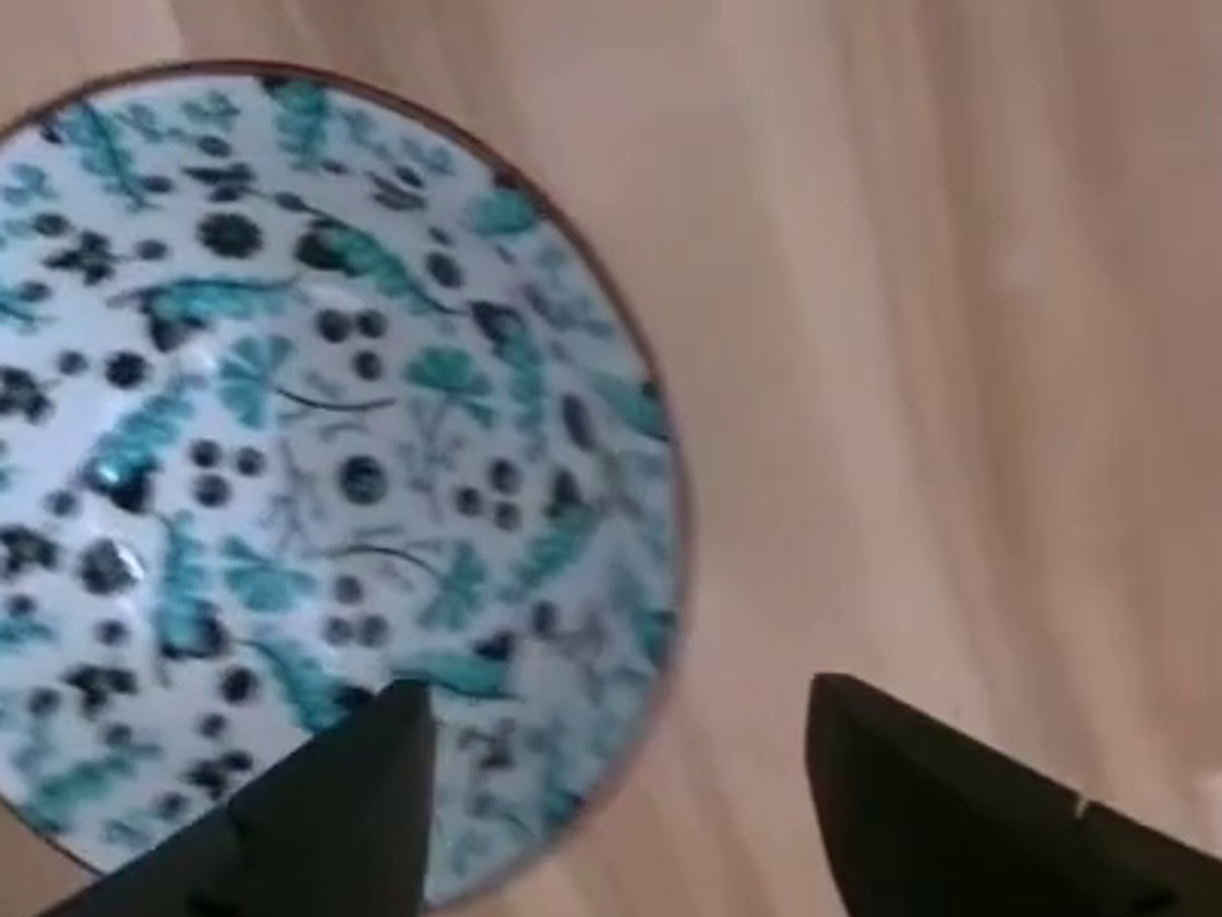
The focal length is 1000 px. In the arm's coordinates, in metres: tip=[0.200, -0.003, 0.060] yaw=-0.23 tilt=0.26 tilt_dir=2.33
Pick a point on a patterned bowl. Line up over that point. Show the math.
Patterned bowl: at (266, 455)
Going straight down, the gripper lands at: (690, 566)
Gap right in the image ≈ -0.080 m
Gap up in the image ≈ 0.018 m
Image right, in the arm's axes = (cos(yaw), sin(yaw)) = (cos(-0.23), sin(-0.23)) = (0.974, -0.228)
Image up, in the arm's axes = (-sin(yaw), cos(yaw)) = (0.228, 0.974)
Move = gap right · image right + gap up · image up = -0.080 · (0.974, -0.228) + 0.018 · (0.228, 0.974) = (-0.074, 0.036) m
Goal = tip + move = (0.200, -0.003) + (-0.074, 0.036) = (0.126, 0.033) m
Length of the move = √((-0.074)² + 0.036²) = 0.082 m
Already lined up (within 0.02 m)? 0.082 ≥ 0.02, so no
